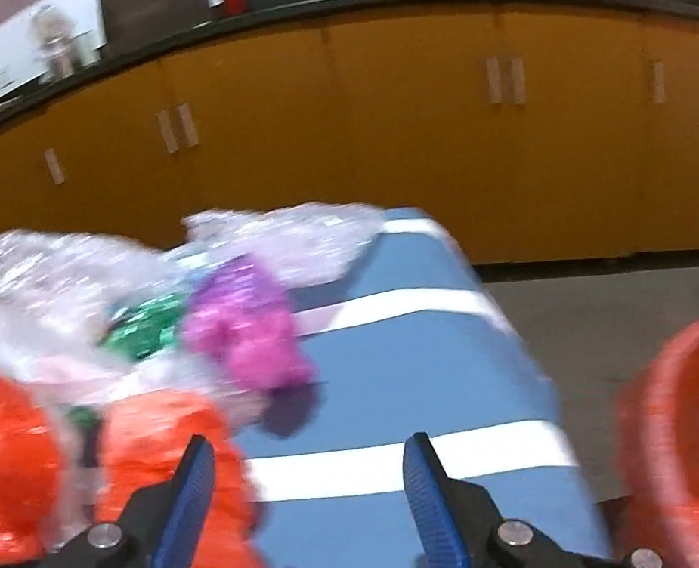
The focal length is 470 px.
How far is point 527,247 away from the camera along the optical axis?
115.9 cm

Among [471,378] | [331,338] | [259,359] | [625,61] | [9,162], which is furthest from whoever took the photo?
[9,162]

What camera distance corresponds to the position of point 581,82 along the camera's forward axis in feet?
3.01

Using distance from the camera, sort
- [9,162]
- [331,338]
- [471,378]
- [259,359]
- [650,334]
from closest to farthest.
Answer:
1. [259,359]
2. [471,378]
3. [331,338]
4. [650,334]
5. [9,162]

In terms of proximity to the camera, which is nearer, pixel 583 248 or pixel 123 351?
pixel 123 351

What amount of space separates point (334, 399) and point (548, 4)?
1012 millimetres

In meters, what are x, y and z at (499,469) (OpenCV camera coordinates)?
(0.075, 0.088, 0.206)

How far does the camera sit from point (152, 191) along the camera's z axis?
1118 mm

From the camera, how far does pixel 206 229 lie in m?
0.30

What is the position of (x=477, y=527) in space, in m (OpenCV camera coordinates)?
(0.026, 0.046, 0.079)

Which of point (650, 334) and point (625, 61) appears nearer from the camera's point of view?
point (625, 61)

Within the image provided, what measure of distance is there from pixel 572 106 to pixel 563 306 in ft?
1.63

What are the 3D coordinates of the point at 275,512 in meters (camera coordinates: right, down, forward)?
(-0.035, 0.110, 0.203)

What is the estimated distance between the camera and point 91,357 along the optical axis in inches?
8.74

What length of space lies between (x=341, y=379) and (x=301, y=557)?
117 millimetres

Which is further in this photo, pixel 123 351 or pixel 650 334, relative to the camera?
pixel 650 334

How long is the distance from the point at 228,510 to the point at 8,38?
213.1 centimetres

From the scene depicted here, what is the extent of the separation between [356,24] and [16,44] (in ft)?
4.96

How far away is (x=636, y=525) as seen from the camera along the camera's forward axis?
186 millimetres

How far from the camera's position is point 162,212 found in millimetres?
1151

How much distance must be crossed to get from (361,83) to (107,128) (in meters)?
0.64

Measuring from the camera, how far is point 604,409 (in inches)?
32.08

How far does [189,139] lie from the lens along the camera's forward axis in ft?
3.43
